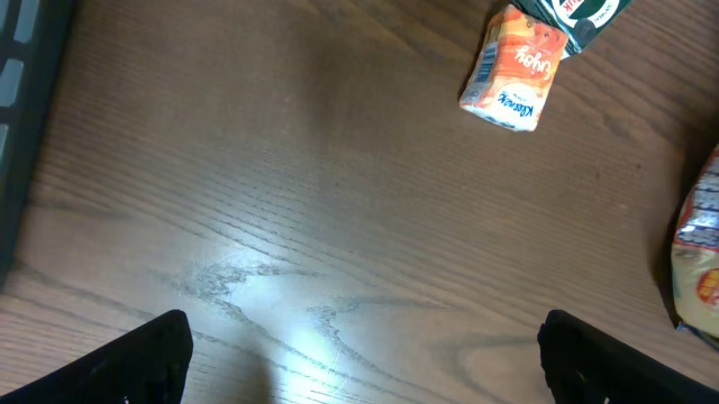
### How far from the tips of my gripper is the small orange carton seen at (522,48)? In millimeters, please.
235 millimeters.

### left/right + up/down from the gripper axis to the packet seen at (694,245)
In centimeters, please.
Right: 28.7 centimeters, down: 9.7 centimeters.

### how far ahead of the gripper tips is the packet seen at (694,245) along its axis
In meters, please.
0.193 meters.

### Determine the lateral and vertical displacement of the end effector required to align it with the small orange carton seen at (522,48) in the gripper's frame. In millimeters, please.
Right: 111 millimeters, up: 58 millimeters.

